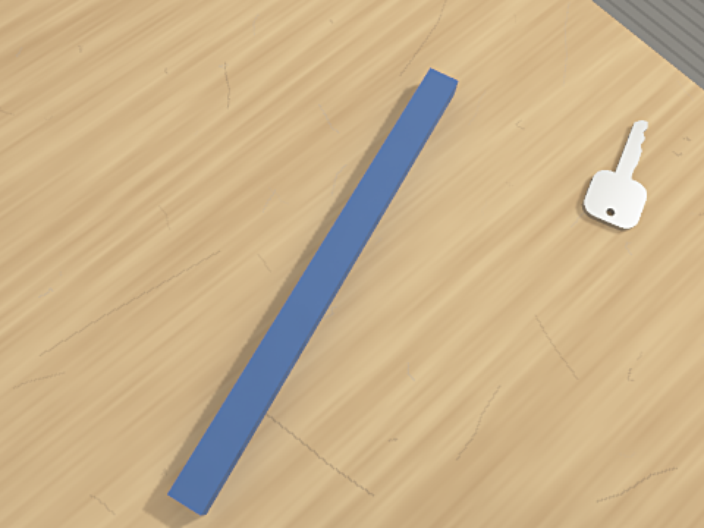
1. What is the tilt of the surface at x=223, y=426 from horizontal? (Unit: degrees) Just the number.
0
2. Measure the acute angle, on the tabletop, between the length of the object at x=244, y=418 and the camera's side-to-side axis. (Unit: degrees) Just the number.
61
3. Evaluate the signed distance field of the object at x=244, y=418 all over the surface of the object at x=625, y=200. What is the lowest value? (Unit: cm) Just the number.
7.5
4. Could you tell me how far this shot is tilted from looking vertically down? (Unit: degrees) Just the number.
20
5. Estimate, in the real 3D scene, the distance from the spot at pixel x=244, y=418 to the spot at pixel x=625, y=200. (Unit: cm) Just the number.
19.1
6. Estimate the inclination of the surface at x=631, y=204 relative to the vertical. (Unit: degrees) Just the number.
90
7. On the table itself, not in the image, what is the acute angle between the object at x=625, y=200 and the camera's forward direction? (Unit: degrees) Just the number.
21
